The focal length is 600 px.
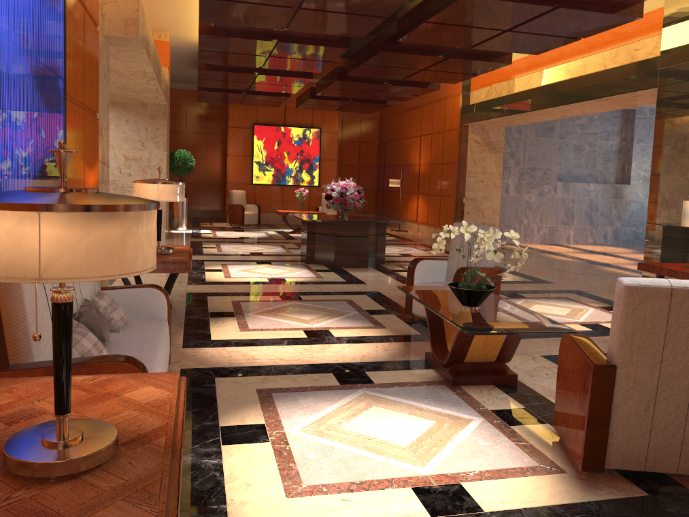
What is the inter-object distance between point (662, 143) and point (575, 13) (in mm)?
2429

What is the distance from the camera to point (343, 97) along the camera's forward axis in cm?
1461

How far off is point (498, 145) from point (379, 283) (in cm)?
726

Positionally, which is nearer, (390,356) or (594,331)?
(390,356)

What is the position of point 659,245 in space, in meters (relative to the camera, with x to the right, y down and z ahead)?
(4.16, -0.18, 7.95)

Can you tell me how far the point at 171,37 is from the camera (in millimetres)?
12351

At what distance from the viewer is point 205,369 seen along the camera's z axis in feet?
13.8

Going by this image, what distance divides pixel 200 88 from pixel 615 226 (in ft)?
35.1

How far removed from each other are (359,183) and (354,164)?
646mm

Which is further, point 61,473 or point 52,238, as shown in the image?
point 61,473

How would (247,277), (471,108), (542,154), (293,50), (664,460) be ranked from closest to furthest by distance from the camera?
(664,460), (247,277), (293,50), (471,108), (542,154)

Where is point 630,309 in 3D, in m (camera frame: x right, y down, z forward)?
(1.25, 0.22, 2.64)

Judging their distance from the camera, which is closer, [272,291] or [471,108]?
[272,291]

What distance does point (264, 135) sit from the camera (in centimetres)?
1716

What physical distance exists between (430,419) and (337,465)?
31.6 inches

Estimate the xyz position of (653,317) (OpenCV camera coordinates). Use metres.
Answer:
(1.35, 0.26, 2.64)

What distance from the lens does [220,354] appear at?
180 inches

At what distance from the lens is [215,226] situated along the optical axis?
1593 cm

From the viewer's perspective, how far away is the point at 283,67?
10.5m

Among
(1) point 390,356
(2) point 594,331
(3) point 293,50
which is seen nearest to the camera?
(1) point 390,356

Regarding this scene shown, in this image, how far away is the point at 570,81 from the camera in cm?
978

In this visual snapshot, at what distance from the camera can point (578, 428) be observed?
9.51 ft

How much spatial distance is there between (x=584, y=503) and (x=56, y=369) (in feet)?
7.28
